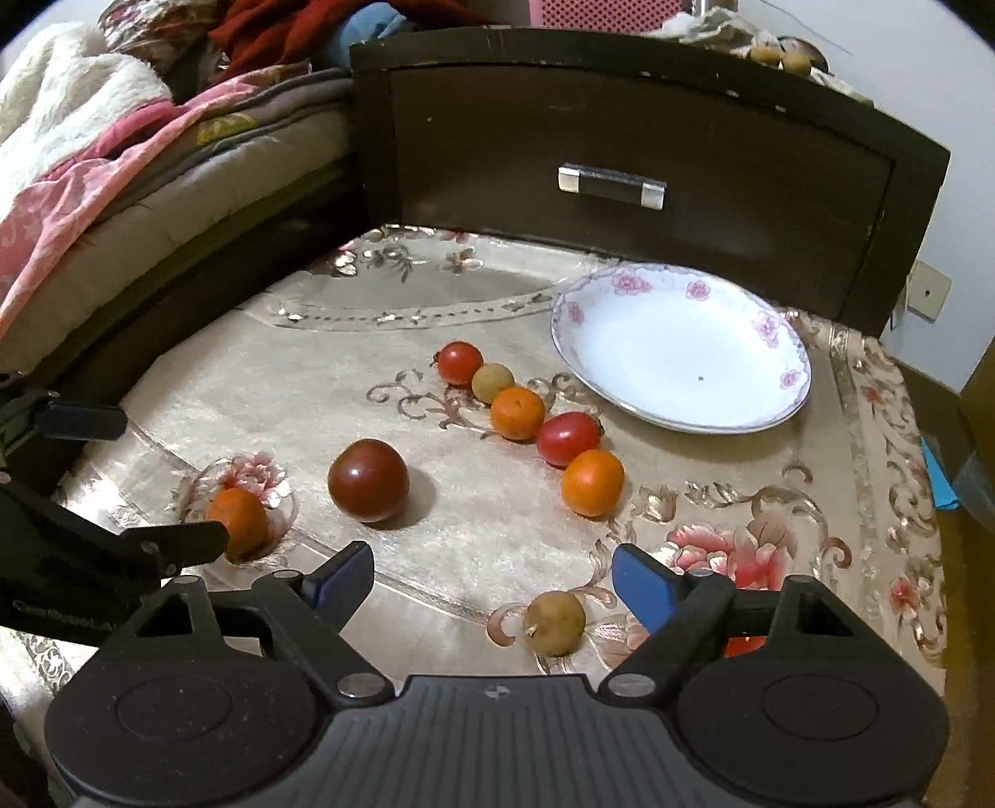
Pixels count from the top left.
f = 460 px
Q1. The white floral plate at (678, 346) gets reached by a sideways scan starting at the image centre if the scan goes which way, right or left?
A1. Right.

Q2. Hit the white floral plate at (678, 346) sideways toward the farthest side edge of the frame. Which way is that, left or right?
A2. Left.

